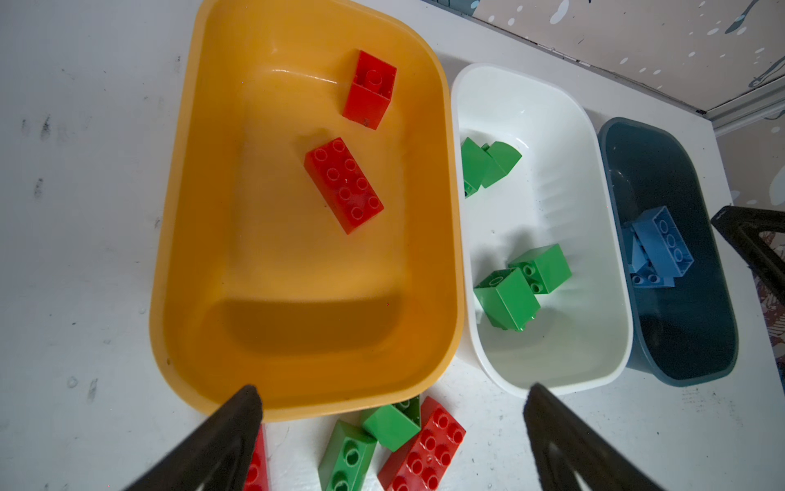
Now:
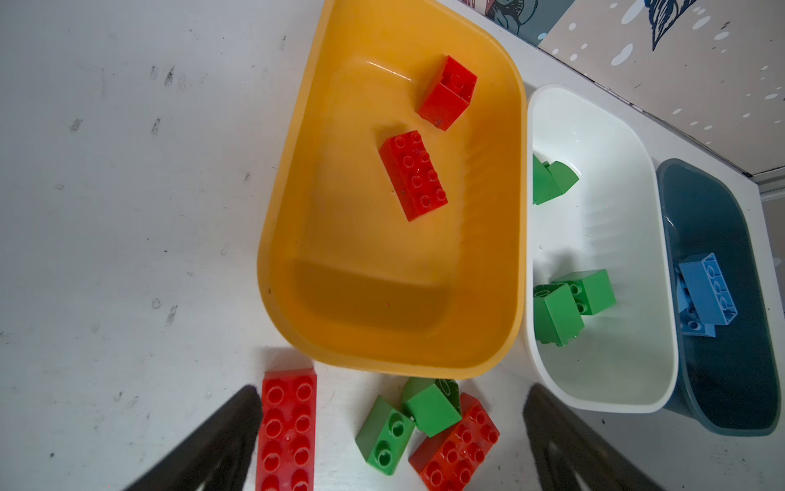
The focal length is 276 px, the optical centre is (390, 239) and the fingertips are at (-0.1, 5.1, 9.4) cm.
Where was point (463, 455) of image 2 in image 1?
[429, 462]
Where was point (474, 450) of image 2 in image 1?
[440, 454]
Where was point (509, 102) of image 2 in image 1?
[431, 92]
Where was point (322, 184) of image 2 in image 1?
[244, 213]
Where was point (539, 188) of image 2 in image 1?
[478, 175]
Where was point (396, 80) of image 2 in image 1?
[314, 84]
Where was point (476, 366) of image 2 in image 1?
[423, 380]
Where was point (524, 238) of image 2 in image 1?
[459, 236]
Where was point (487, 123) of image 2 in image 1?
[416, 115]
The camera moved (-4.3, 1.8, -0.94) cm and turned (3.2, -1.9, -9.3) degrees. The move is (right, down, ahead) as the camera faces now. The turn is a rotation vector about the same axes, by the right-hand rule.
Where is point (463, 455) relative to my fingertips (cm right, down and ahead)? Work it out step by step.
Same point in image 1: (429, 462)
Lens distortion: small
Without the rotation = (429, 462) rotated by (-3.2, 1.9, 9.3) degrees = (401, 494)
Shift in x = 401 - 463 = -62 px
Pixels from centre = 401 - 390 = 11 px
Depth = (focal length * move right - pixels from centre * move ahead) / shift = (276 * (-4.3) - 11 * (-0.94)) / (-62) = (-1186.8 - (-10.34)) / (-62) = -1176.46 / (-62) = 19.0 cm
Right of the camera ≈ 5.0 cm
Down from the camera ≈ 13.9 cm
Offset = (right, down, depth) - fingertips = (5.0, 13.9, 19.0) - (-0.1, 5.1, 9.4) = (5.1, 8.8, 9.6) cm
Between the fingers? no
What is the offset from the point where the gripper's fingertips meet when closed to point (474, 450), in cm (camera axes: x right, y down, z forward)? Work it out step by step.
Same point in image 1: (440, 454)
Lens distortion: small
Without the rotation = (440, 454) rotated by (-3.2, 1.9, 9.3) degrees = (413, 487)
Shift in x = 413 - 474 = -61 px
Pixels from centre = 413 - 390 = 23 px
Depth = (focal length * move right - pixels from centre * move ahead) / shift = (276 * (-4.3) - 23 * (-0.94)) / (-61) = (-1186.8 - (-21.62)) / (-61) = -1165.18 / (-61) = 19.1 cm
Right of the camera ≈ 5.8 cm
Down from the camera ≈ 13.7 cm
Offset = (right, down, depth) - fingertips = (5.8, 13.7, 19.1) - (-0.1, 5.1, 9.4) = (5.9, 8.6, 9.7) cm
Between the fingers? no
